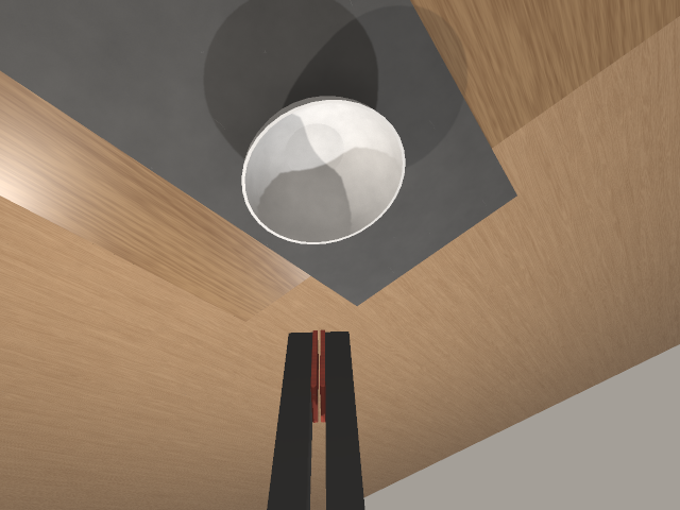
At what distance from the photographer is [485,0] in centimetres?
37.6

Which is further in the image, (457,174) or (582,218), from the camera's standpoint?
(582,218)

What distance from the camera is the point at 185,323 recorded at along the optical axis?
1.899 metres

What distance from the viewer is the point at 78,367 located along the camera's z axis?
75.84 inches

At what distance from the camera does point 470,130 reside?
0.471 metres

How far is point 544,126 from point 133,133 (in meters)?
1.656

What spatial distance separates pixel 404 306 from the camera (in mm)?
2240

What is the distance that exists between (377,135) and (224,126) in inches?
6.11

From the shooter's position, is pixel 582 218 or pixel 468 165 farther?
pixel 582 218

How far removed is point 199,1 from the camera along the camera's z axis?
323mm

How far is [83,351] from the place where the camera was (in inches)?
73.20

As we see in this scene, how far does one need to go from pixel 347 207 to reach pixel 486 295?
2.110 metres

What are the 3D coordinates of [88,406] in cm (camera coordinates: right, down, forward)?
(-136.9, 82.5, 216.5)

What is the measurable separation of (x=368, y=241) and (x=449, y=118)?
19.2 centimetres

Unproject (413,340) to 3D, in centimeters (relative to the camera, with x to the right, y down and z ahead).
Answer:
(46.8, 54.2, 252.0)

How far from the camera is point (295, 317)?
6.789 feet

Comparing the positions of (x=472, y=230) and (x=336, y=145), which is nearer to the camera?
(x=336, y=145)
